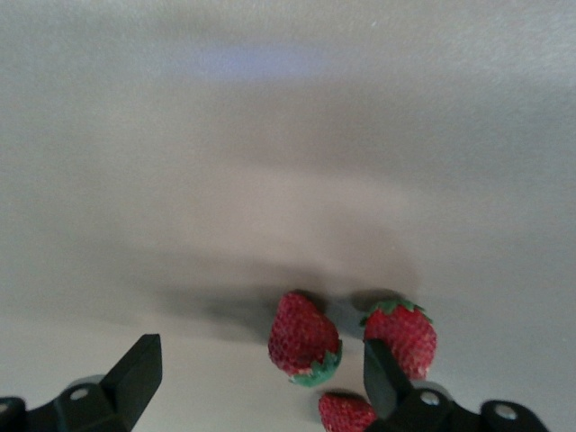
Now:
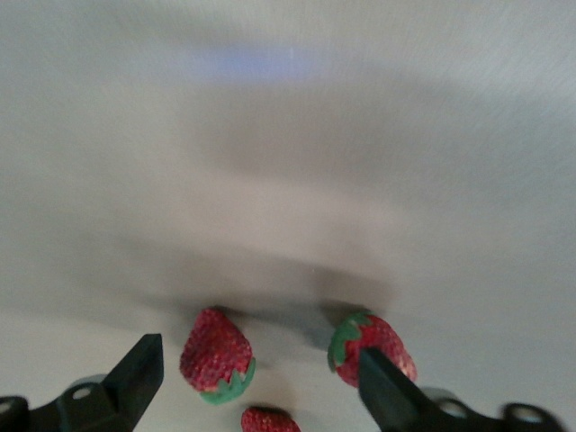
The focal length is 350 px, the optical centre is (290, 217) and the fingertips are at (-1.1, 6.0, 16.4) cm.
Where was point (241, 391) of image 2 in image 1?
[333, 372]
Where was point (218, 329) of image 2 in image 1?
[304, 312]
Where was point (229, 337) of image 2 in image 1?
[316, 320]
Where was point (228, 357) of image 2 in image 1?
[318, 339]
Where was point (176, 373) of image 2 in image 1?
[263, 358]
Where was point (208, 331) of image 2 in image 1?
[294, 314]
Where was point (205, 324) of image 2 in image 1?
[291, 307]
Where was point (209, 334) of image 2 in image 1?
[296, 317]
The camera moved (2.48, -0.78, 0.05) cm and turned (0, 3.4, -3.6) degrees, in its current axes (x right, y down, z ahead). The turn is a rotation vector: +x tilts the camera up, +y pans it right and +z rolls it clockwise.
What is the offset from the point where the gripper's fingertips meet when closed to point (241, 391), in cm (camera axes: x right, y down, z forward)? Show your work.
Same point in image 1: (333, 372)
Lens distortion: small
With the camera's turn undone = (333, 372) rotated by (0, -3.4, 3.6) degrees = (302, 373)
Parallax in x = 302 - 241 = 61 px
Pixels from centre = 302 - 290 = 12 px
Depth = (focal length · move right - pixels from centre · move ahead) / parallax = (350 · 2.48 - 12 · 0.05) / 61 = (868 - 0.6) / 61 = 867.4 / 61 = 14.2 cm
Right of the camera = (x - centre x) · depth / focal length = (241 - 290) · 14.2 / 350 = -2.0 cm
Down from the camera = (y - centre y) · depth / focal length = (391 - 217) · 14.2 / 350 = 7.1 cm
From the fingertips = (right, down, depth) - fingertips = (-2.0, 7.1, 14.2) - (-1.1, 6.0, 16.4) = (-0.9, 1.1, -2.2) cm
Is that point where the fingertips would close? yes
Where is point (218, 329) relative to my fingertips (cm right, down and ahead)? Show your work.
Same point in image 1: (304, 312)
Lens distortion: small
With the camera's turn undone = (304, 312) rotated by (0, -3.4, 3.6) degrees = (277, 312)
Parallax in x = 277 - 218 = 59 px
Pixels from centre = 277 - 290 = -13 px
Depth = (focal length · move right - pixels from centre · move ahead) / parallax = (350 · 2.48 - (-13) · 0.05) / 59 = (868 - (-0.65)) / 59 = 868.65 / 59 = 14.7 cm
Right of the camera = (x - centre x) · depth / focal length = (218 - 290) · 14.7 / 350 = -3.0 cm
Down from the camera = (y - centre y) · depth / focal length = (329 - 217) · 14.7 / 350 = 4.7 cm
From the fingertips = (right, down, depth) - fingertips = (-3.0, 4.7, 14.7) - (-1.1, 6.0, 16.4) = (-1.9, -1.3, -1.7) cm
Is that point where the fingertips would close? maybe
